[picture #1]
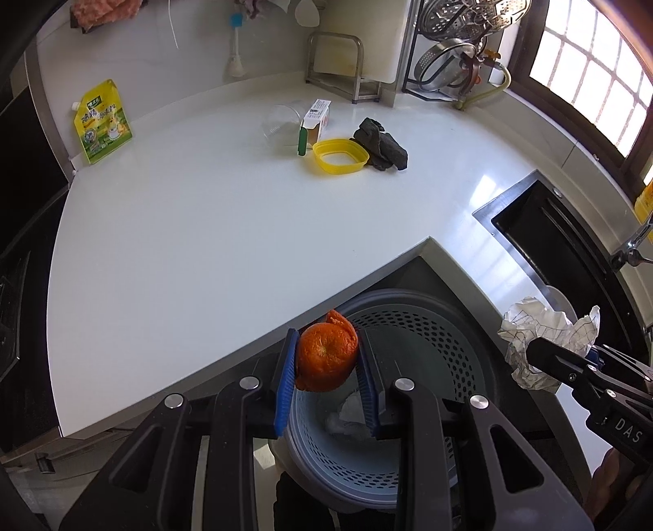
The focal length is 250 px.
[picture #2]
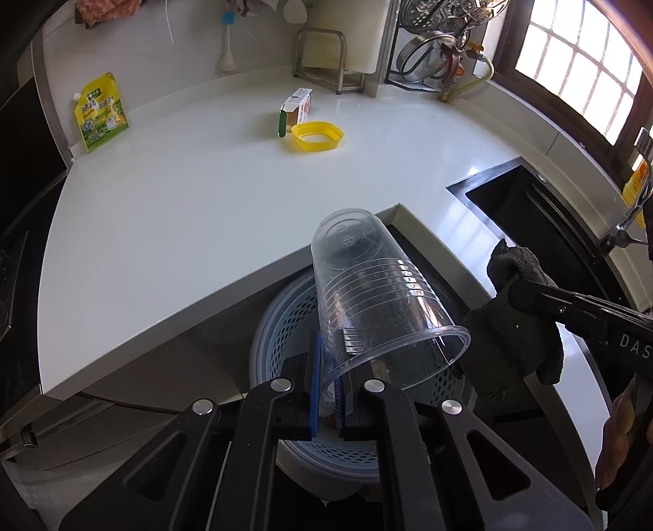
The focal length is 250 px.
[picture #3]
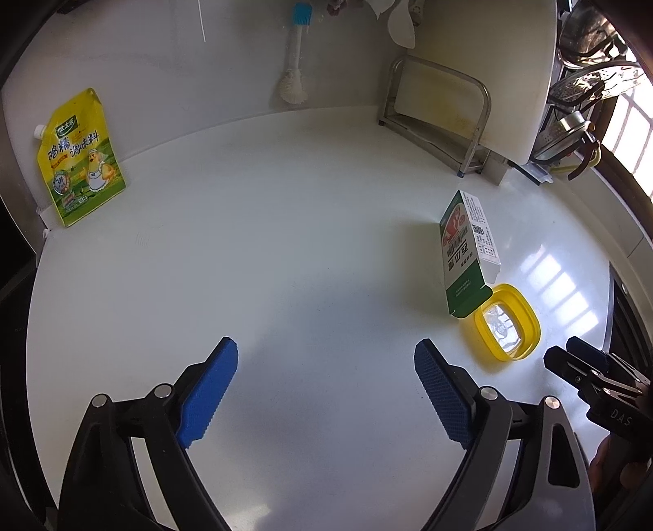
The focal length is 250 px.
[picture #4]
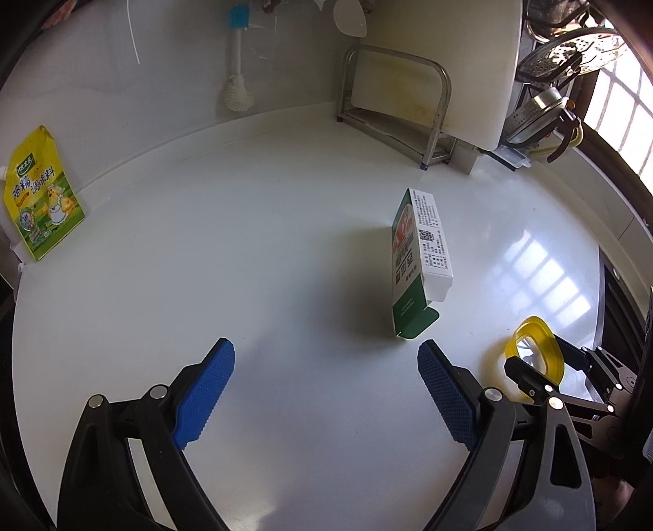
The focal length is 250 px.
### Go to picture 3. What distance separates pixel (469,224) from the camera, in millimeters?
193

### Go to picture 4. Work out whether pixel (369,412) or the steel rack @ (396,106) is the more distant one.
steel rack @ (396,106)

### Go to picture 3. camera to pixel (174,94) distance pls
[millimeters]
234

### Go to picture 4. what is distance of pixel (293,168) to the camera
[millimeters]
305

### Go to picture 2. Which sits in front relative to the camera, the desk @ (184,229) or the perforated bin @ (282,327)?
desk

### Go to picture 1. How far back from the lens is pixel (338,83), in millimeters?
487

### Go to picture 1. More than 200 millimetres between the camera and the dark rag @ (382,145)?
yes

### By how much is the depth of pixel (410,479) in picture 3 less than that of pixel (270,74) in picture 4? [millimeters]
185

